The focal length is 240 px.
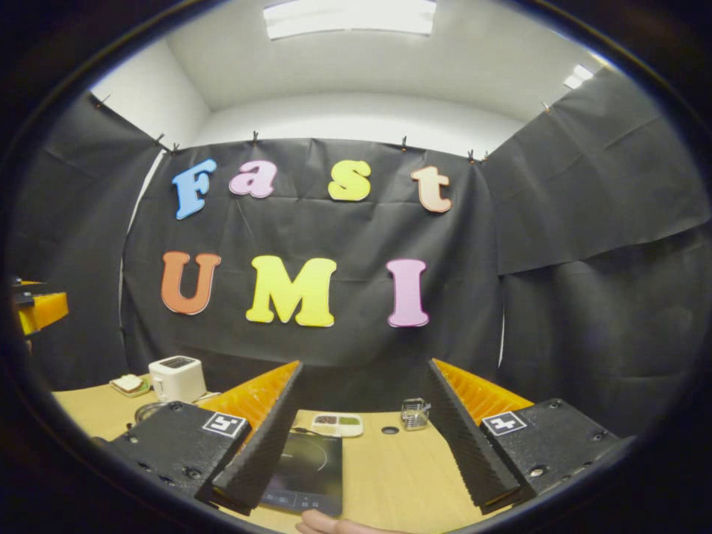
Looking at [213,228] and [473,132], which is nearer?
[213,228]

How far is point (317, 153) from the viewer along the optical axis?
45.15 inches

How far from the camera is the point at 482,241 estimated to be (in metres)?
1.026

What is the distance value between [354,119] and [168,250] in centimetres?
150.3

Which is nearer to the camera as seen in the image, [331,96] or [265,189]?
[265,189]

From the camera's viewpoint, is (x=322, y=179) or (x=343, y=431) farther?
(x=322, y=179)

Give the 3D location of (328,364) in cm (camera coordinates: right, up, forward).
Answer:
(-11.3, -43.8, 87.1)

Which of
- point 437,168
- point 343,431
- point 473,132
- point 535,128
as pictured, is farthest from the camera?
point 473,132

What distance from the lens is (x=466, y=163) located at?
1.225 metres

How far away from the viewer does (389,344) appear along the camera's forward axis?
89.9 centimetres

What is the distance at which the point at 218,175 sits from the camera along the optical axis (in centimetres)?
100.1

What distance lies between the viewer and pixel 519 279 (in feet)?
2.717

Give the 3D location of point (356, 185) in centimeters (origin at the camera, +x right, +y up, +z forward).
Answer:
(0.0, 45.1, 110.6)

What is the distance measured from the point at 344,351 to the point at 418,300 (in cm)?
37.7

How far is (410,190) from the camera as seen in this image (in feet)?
3.702

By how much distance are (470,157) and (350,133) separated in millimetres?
786

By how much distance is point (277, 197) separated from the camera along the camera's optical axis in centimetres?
105.9

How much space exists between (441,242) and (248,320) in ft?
3.027

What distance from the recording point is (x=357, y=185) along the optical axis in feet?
3.635

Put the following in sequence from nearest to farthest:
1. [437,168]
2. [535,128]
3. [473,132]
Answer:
[535,128] → [437,168] → [473,132]

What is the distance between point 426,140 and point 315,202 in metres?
0.905

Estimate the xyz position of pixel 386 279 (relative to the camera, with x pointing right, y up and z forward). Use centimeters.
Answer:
(12.4, -5.7, 97.7)

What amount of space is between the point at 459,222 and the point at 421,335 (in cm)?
62.0
